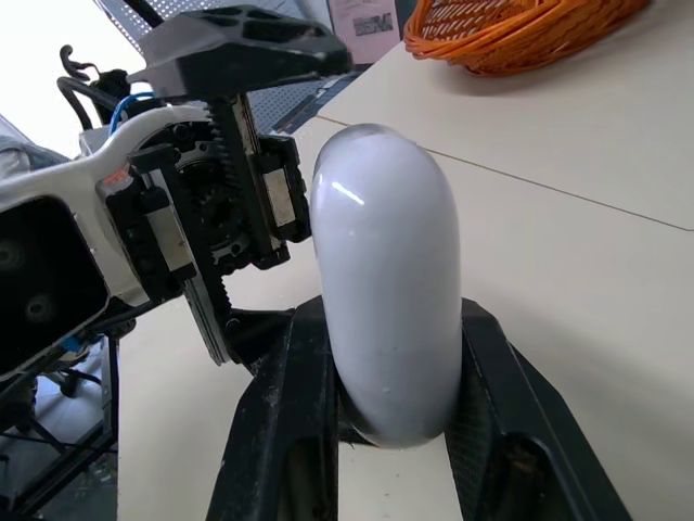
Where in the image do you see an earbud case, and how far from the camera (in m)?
(380,217), 0.060 m

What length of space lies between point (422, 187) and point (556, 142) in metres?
0.329

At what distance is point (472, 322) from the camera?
0.249 ft

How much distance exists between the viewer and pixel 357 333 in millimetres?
64

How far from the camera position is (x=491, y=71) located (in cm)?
45.2

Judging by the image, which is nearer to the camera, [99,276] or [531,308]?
[99,276]

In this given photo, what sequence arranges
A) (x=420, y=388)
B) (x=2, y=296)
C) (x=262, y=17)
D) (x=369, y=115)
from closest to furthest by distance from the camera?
(x=420, y=388) < (x=262, y=17) < (x=2, y=296) < (x=369, y=115)

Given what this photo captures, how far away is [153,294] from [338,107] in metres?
0.581

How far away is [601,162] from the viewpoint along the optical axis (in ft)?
0.985

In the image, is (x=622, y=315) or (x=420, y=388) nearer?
(x=420, y=388)

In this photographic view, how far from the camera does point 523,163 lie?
1.124 feet

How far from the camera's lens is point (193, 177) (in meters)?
0.139

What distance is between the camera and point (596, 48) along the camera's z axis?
0.397m

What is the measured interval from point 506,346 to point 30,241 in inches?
5.02

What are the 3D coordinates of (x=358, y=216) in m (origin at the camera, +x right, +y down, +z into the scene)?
(0.001, -0.006, 0.061)

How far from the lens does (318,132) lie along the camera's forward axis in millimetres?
632

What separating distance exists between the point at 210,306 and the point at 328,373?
8.8 cm

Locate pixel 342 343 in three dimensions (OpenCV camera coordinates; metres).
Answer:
(-0.001, 0.013, 0.066)
